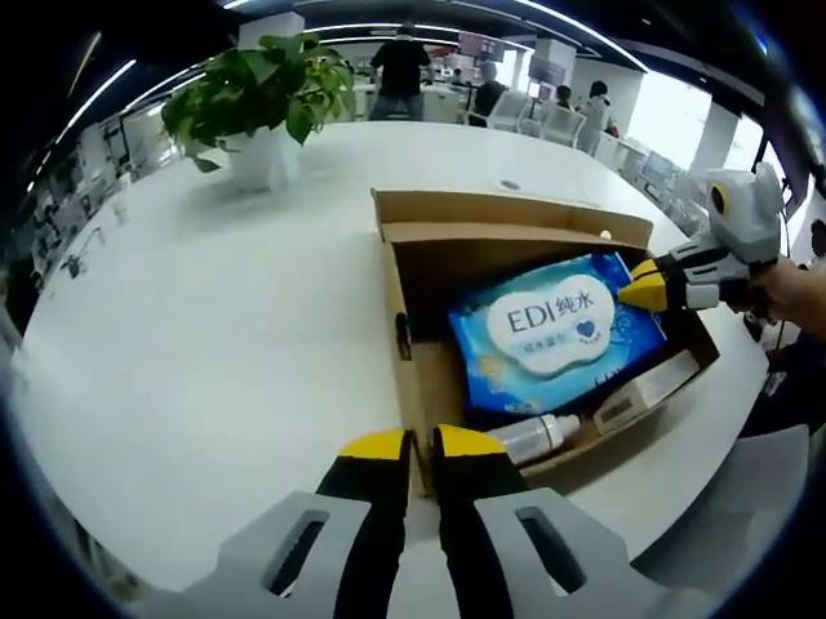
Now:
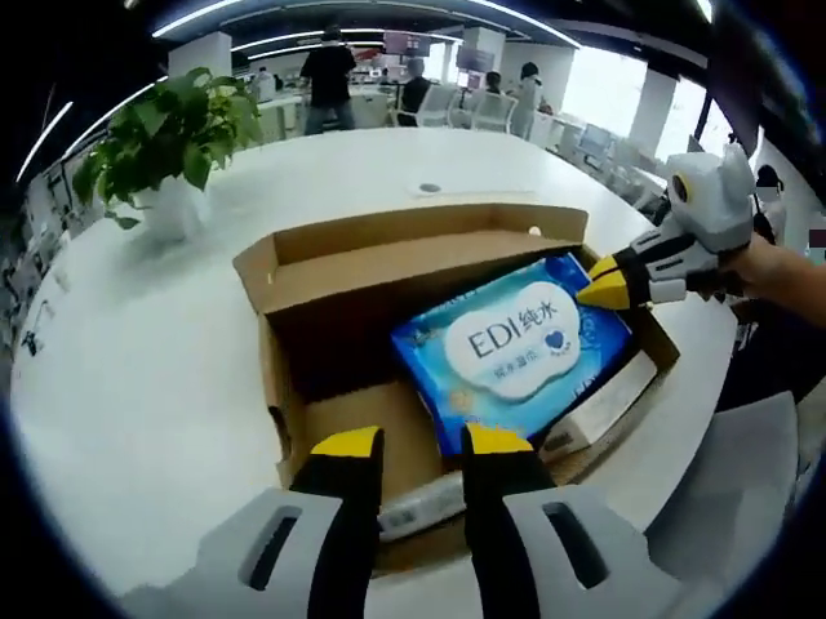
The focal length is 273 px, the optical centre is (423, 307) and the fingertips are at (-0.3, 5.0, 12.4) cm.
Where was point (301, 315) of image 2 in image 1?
[412, 255]
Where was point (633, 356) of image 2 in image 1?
[668, 358]
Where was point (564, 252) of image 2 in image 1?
[612, 250]
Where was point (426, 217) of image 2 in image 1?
[511, 206]
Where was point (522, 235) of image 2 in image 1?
[592, 236]
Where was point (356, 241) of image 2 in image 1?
[448, 215]
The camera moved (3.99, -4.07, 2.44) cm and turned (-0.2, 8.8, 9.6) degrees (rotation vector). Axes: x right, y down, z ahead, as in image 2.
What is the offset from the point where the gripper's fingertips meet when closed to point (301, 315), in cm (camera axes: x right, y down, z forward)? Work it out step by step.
Match in image 1: (412, 255)
Lens distortion: too large to triangulate
Depth ≈ 16.1 cm
Right of the camera ≈ -7.7 cm
Down from the camera ≈ 0.5 cm
From the fingertips = (right, down, depth) - fingertips = (-7.7, 0.5, 16.1) - (-0.3, 5.0, 12.4) = (-7.4, -4.5, 3.7) cm
Would closing now pinch that exact spot? no
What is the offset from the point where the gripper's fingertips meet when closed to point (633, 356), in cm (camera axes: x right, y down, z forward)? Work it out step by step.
Match in image 1: (668, 358)
Lens distortion: too large to triangulate
Depth ≈ 19.7 cm
Right of the camera ≈ 19.6 cm
Down from the camera ≈ 4.6 cm
From the fingertips = (right, down, depth) - fingertips = (19.6, 4.6, 19.7) - (-0.3, 5.0, 12.4) = (19.9, -0.4, 7.3) cm
Would closing now pinch that exact spot? no
